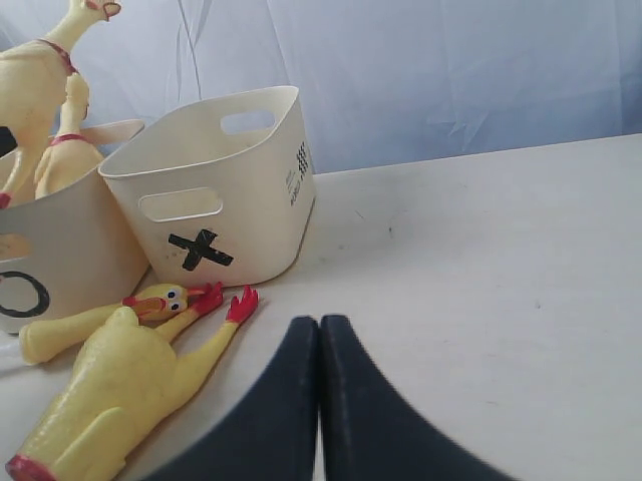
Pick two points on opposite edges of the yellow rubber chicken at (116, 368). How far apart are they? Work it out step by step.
Physical span: about 7.7 cm
Opposite edges: (87, 340), (165, 415)
Apparent span = sqrt((165 - 87)^2 + (415 - 340)^2) = 108 px
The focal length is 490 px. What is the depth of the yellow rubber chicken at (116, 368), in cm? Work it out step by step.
Depth = focal length * physical span / apparent span = 490 * 7.7 / 108 = 34.9 cm
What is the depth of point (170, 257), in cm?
48.4
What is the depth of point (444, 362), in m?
0.36
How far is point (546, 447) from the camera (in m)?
0.29
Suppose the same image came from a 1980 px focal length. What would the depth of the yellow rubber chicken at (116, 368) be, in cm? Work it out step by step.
Depth = focal length * physical span / apparent span = 1980 * 7.7 / 108 = 141.2 cm
